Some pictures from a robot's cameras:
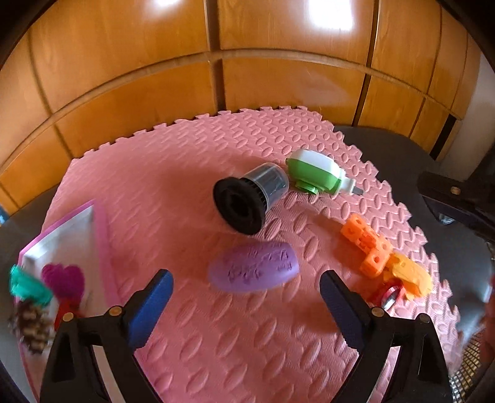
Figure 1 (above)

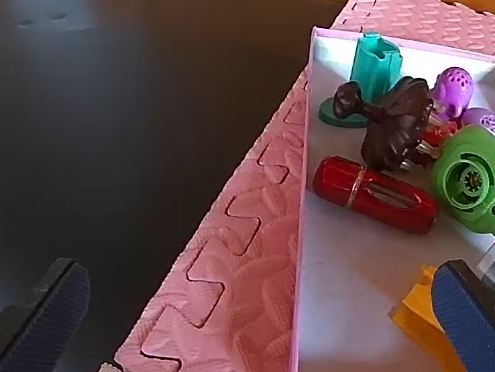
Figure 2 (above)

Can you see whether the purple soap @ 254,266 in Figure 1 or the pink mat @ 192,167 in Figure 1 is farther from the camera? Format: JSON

{"result": "pink mat"}

